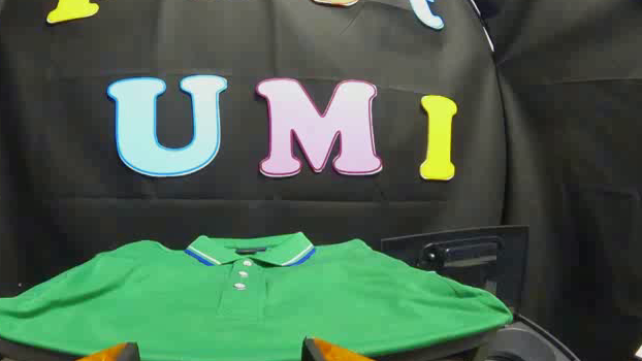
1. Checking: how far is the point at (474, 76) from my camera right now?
Looks like 121 centimetres.
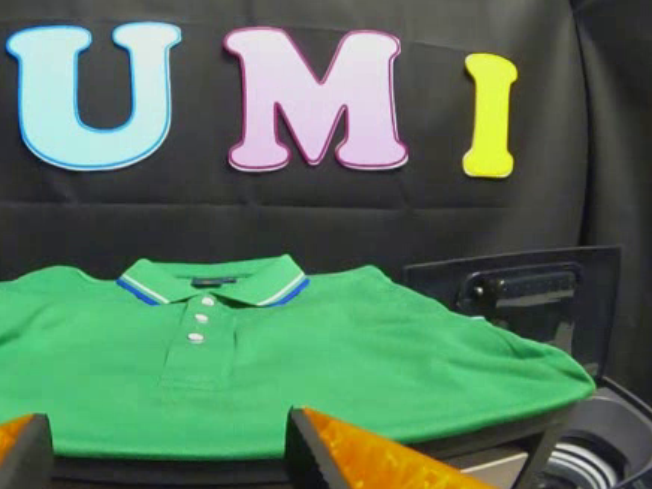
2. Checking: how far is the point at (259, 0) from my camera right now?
Looks like 87 centimetres.
